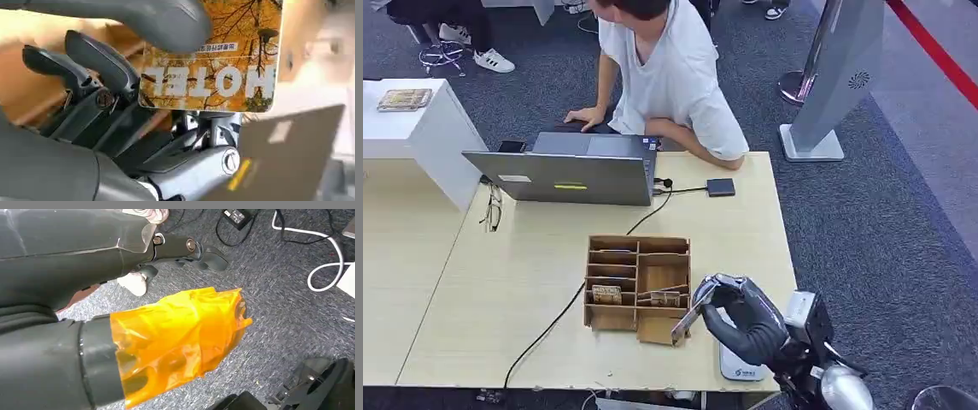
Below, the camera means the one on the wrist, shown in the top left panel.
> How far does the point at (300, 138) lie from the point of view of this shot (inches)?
21.9
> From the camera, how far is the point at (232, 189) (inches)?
20.5
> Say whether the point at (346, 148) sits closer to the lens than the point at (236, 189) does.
no
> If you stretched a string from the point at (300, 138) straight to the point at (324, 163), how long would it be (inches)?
3.6
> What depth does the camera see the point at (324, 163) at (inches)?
18.5
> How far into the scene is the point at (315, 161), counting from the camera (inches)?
19.0
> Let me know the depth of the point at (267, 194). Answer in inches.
18.6
